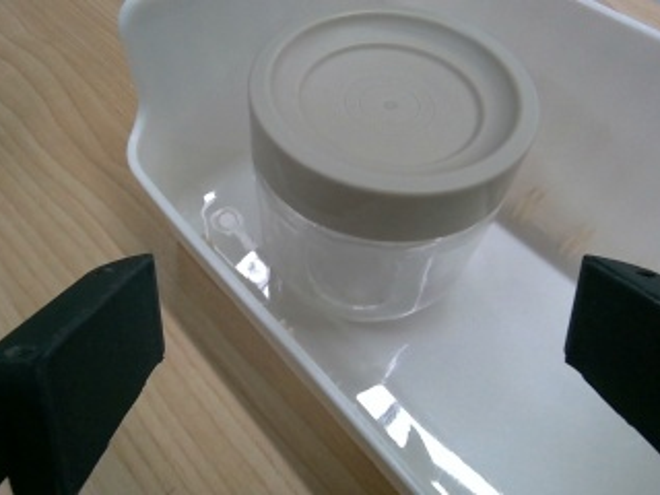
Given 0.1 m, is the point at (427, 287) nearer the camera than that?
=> no
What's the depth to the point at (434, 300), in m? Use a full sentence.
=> The point at (434, 300) sits 0.180 m from the camera.
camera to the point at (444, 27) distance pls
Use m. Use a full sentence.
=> The z-distance from the camera to the point at (444, 27) is 0.140 m.
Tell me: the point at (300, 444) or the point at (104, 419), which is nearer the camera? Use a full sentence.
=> Of the point at (300, 444) and the point at (104, 419), the camera is closer to the point at (104, 419).
